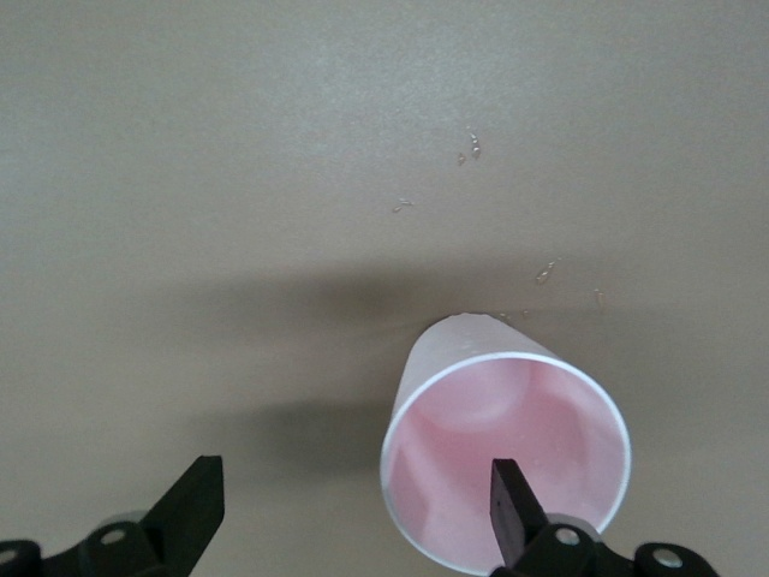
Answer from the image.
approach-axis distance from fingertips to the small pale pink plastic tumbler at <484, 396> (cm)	5
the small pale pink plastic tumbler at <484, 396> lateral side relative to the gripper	right
